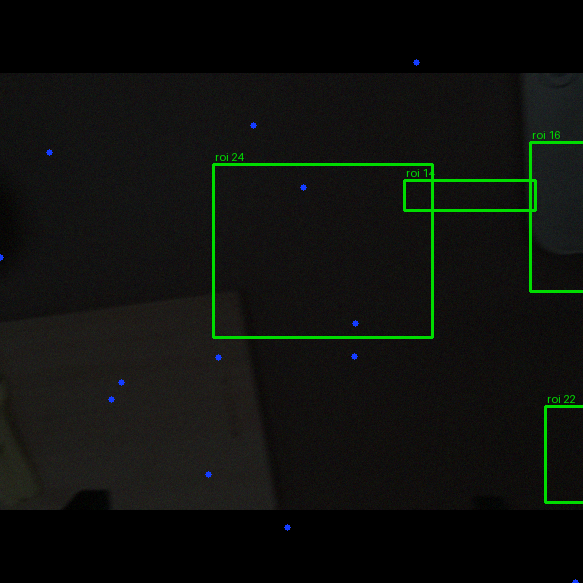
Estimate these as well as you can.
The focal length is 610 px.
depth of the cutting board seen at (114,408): 0.64 m
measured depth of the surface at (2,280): 0.64 m
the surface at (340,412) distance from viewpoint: 0.63 m
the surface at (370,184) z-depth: 0.59 m
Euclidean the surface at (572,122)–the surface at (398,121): 0.16 m
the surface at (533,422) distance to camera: 0.61 m
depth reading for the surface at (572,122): 0.55 m
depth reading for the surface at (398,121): 0.57 m
